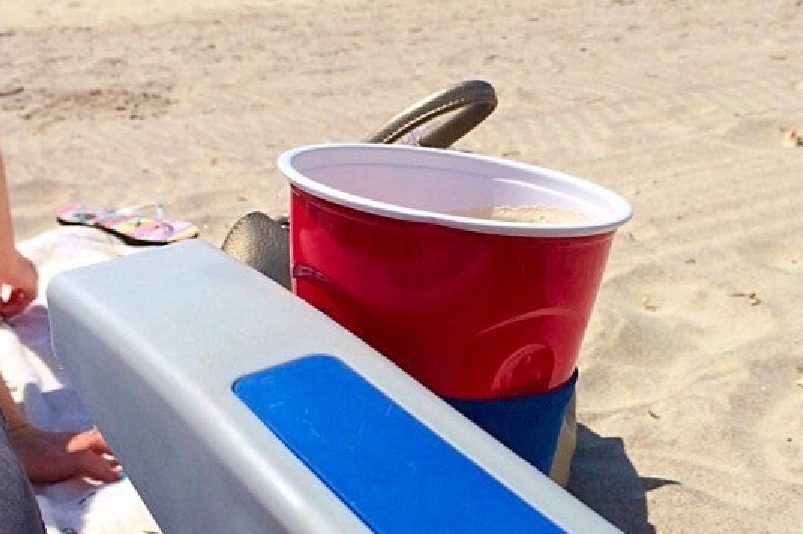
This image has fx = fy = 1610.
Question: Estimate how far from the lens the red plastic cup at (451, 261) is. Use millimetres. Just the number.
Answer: 421

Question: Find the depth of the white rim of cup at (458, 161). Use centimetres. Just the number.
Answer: 47.2

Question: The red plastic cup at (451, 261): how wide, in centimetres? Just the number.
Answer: 8.5

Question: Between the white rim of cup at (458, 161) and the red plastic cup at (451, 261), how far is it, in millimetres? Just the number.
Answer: 58

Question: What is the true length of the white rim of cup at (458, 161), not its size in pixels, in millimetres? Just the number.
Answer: 96

